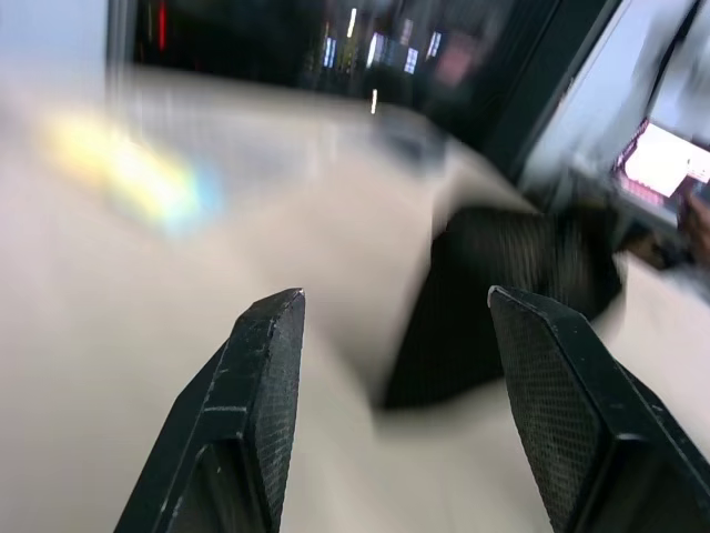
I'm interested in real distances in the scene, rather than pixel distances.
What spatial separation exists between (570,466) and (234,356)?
5.4cm

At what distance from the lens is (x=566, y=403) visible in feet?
0.217

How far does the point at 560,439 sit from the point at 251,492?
0.156 ft

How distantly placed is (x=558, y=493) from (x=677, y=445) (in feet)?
0.066

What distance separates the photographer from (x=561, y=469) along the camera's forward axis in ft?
0.223

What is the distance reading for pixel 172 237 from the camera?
314 mm

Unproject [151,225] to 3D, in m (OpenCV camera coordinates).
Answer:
(-0.148, -0.031, 0.316)

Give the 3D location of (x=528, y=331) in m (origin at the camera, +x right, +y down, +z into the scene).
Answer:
(0.032, 0.011, 0.080)

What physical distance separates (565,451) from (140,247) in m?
0.292

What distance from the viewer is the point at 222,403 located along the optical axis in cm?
6.2

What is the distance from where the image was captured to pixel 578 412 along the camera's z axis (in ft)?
0.205

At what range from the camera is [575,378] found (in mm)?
64

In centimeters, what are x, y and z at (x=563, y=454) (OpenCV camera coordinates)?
(3.2, 2.9, 6.7)

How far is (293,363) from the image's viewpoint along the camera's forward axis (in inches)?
3.47

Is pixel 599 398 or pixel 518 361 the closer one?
pixel 599 398

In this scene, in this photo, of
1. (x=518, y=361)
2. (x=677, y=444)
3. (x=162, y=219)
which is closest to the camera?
(x=677, y=444)

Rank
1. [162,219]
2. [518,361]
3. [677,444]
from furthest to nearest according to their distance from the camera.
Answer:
[162,219], [518,361], [677,444]

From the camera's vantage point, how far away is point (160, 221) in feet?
1.066

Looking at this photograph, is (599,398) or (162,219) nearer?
(599,398)

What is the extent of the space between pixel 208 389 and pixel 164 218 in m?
0.296

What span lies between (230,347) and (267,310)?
0.012 meters

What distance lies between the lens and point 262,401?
0.065 m
